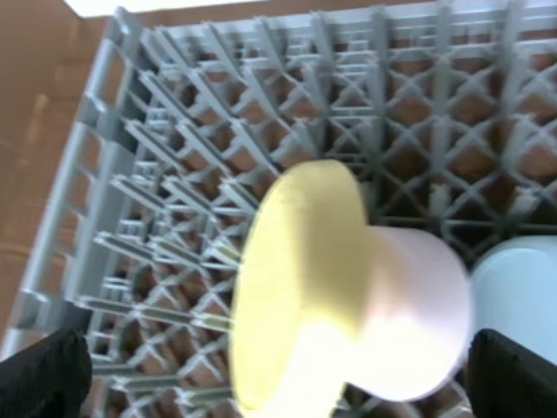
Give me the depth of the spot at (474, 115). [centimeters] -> About 38.9 centimeters.
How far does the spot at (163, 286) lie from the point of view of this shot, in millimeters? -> About 410 millimeters.
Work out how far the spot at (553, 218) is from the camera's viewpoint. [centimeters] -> About 33.9 centimeters.
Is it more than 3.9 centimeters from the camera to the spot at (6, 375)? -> Yes.
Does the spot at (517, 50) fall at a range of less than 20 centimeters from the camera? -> No.
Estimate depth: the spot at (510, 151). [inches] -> About 14.1 inches.
